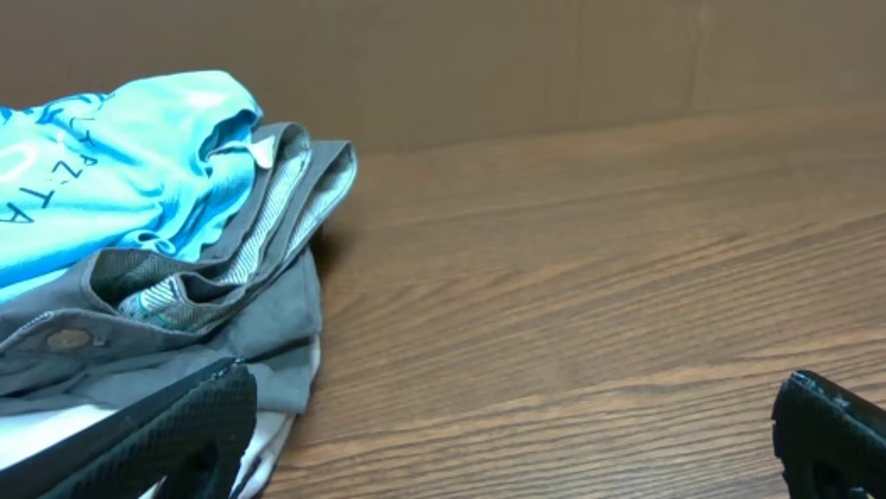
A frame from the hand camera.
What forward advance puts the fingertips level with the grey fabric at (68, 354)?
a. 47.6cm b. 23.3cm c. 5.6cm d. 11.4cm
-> d. 11.4cm
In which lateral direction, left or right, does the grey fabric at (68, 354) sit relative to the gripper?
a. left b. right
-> a. left
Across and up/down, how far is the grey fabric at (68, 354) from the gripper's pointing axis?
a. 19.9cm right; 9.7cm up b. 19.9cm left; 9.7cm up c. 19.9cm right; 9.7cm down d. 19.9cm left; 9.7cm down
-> d. 19.9cm left; 9.7cm down
